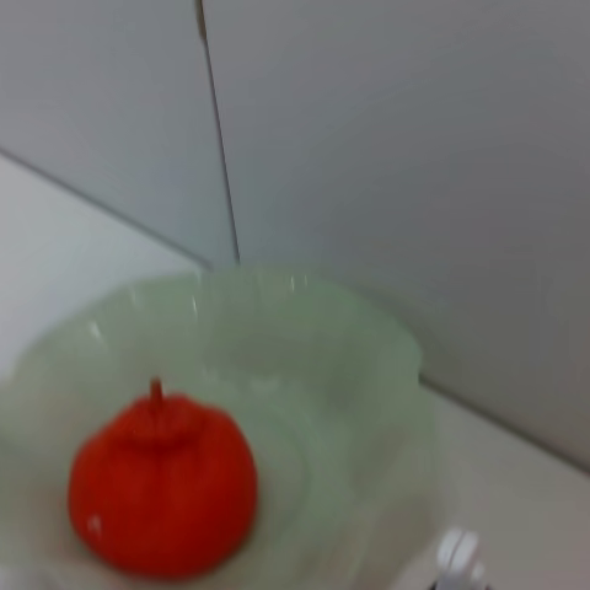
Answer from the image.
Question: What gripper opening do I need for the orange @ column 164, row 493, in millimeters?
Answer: Somewhere near 82 mm.

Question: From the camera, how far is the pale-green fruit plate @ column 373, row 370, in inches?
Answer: The pale-green fruit plate @ column 373, row 370 sits about 15.7 in away.

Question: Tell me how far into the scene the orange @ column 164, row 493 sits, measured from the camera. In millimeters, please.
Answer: Maybe 328 mm.

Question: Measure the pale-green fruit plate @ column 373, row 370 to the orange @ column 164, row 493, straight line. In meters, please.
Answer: About 0.129 m apart.

